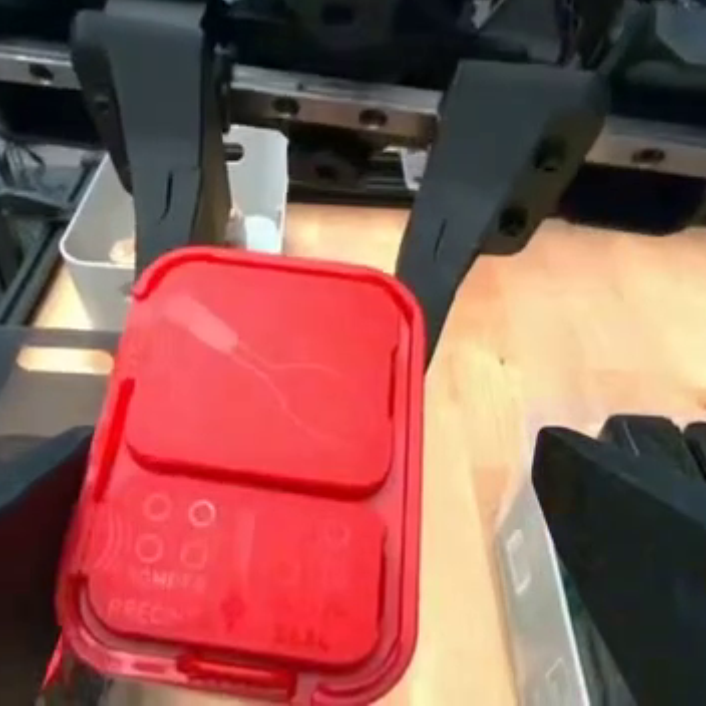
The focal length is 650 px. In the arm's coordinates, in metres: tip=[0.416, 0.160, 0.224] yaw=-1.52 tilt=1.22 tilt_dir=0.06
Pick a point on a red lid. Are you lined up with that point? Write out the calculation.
Red lid: pixel (255, 466)
Where the gripper would land if lowered straight down: (319, 464)
Gap right in the picture ≈ -0.010 m
Gap up in the picture ≈ -0.016 m
Picture right, in the arm's axes = (cos(yaw), sin(yaw)) = (cos(-1.52), sin(-1.52)) = (0.051, -0.999)
Picture up, in the arm's axes = (-sin(yaw), cos(yaw)) = (0.999, 0.051)
Move = gap right × picture right + gap up × picture up = -0.010 × (0.051, -0.999) + (-0.016) × (0.999, 0.051) = (-0.016, 0.009) m
New position = tip + move = (0.416, 0.160) + (-0.016, 0.009) = (0.400, 0.169) m
Distance to move = √((-0.016)² + 0.009²) = 0.018 m
Lined up (within 0.02 m)? 0.018 < 0.02, so yes
